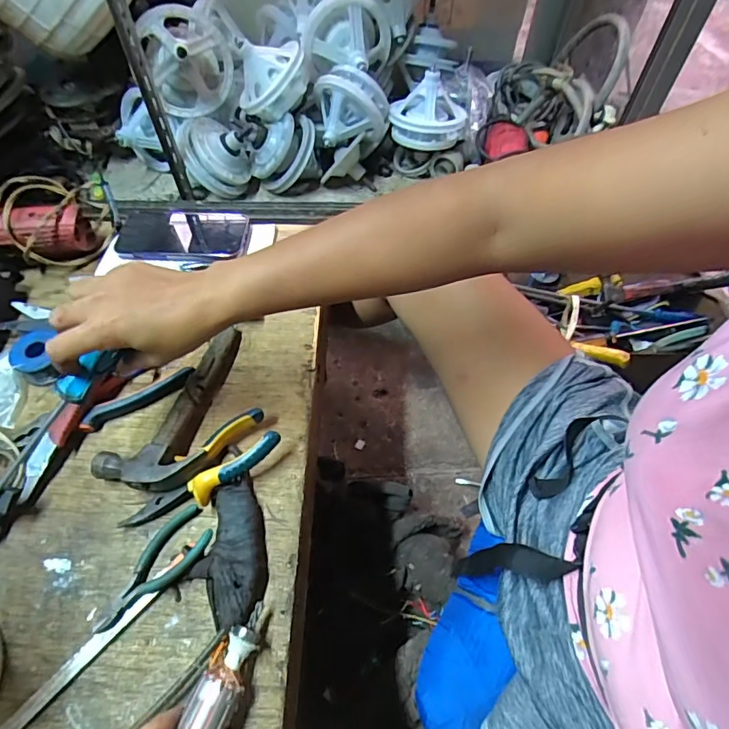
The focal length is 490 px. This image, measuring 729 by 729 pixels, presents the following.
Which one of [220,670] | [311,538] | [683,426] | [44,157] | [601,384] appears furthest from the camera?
[44,157]

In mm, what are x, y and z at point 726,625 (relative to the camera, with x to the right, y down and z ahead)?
(147, 106, 201)

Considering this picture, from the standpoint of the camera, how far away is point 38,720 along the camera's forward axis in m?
0.375

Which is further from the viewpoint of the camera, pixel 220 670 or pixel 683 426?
pixel 220 670

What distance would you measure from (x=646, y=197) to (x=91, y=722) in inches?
20.62

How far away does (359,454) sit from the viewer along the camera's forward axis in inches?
32.84

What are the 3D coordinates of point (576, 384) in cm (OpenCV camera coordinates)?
(22.1, 2.1, 51.3)

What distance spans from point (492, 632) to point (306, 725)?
12.14 inches

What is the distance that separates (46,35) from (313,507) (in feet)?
2.737

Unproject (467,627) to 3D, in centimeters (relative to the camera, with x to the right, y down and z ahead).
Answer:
(11.0, 28.0, 52.5)

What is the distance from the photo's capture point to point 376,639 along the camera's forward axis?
2.202ft

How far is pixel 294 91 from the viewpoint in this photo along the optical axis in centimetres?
85.6

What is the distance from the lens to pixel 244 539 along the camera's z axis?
431 mm

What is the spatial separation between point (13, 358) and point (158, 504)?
236 millimetres

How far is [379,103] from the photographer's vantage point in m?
0.894

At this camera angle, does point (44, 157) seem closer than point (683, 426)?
No

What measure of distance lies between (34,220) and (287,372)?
35.6cm

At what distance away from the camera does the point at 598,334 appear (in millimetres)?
854

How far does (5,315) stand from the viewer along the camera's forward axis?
565 mm

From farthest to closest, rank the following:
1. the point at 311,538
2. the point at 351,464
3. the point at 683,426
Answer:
the point at 351,464 > the point at 311,538 > the point at 683,426

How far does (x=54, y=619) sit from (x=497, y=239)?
18.52 inches

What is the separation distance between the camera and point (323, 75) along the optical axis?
871 millimetres

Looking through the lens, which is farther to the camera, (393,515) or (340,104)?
(340,104)
